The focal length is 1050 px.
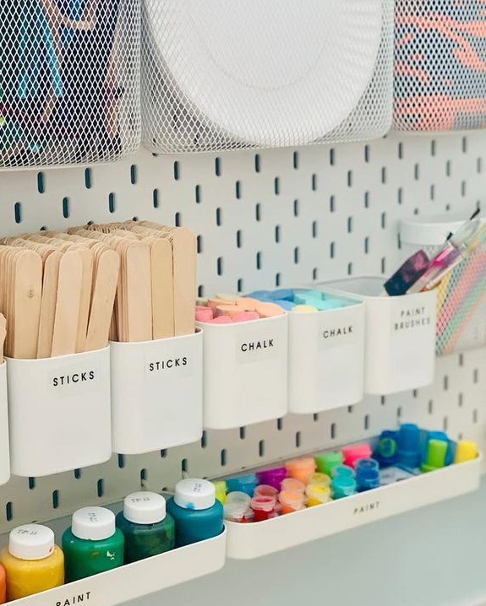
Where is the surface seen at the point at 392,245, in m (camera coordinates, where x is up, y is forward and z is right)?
(0.06, 1.16, 0.16)

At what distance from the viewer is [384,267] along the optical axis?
3.81ft

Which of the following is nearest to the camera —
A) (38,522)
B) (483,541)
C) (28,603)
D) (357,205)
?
(28,603)

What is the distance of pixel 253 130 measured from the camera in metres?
0.89

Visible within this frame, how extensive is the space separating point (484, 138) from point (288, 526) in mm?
529

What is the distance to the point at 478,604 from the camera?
1322 mm

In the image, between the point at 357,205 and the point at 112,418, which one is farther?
the point at 357,205

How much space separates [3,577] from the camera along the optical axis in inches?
31.1

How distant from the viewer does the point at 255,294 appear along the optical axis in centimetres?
100

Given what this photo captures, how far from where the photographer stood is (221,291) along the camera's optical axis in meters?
1.03

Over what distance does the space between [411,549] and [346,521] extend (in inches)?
11.9

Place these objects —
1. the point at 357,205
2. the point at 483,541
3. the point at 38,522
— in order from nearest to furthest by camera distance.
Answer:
1. the point at 38,522
2. the point at 357,205
3. the point at 483,541

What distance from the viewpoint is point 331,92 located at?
0.94 metres

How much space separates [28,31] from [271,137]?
241mm

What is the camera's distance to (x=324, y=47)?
93 cm

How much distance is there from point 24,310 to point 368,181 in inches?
19.3

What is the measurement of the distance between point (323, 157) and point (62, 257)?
0.41m

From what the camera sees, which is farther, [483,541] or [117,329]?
[483,541]

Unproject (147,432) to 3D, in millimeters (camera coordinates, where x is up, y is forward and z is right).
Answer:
(-104, 837, -76)

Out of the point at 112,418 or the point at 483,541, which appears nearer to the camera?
the point at 112,418

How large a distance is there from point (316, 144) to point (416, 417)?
390mm

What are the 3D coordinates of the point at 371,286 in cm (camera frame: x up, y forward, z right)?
(2, 112, 14)

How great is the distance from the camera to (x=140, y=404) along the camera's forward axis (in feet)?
2.72
